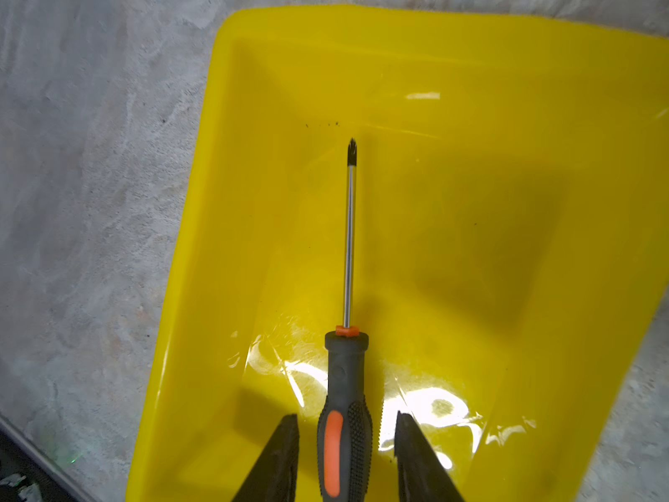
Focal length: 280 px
Determine whether the spot at pixel (281, 21) or the spot at pixel (139, 226) is closer to the camera. Return JSON.
Answer:
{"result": "spot at pixel (281, 21)"}
Tell me the distance from the viewpoint to the spot at pixel (84, 462). (Unit: cm) Return JSON.
Answer:
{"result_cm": 28.1}
Out of the spot at pixel (207, 481) and the spot at pixel (118, 420), which one is the farther away? Return JSON.
Answer:
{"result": "spot at pixel (118, 420)"}
What distance separates the spot at pixel (539, 275) from the camera (cm)? Return JSON.
Answer:
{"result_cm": 14.6}
